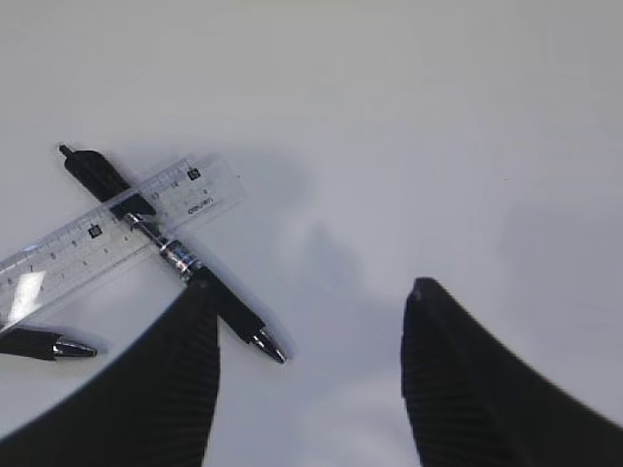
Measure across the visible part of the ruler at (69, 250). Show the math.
Physical size ≈ 2.8 cm
Edges: (57, 230), (87, 282)
Size in pixels = √((87 - 57)² + (282 - 230)²) = 60 px
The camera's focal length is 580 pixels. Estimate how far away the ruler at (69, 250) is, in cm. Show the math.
Distance = focal length · physical size / size in pixels = 580 · 2.8 / 60 = 27.1 cm
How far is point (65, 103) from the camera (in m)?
0.297
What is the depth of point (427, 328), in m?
0.099
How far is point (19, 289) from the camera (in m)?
0.252
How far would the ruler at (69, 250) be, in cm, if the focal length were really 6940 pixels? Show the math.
Distance = focal length · physical size / size in pixels = 6940 · 2.8 / 60 = 323.9 cm
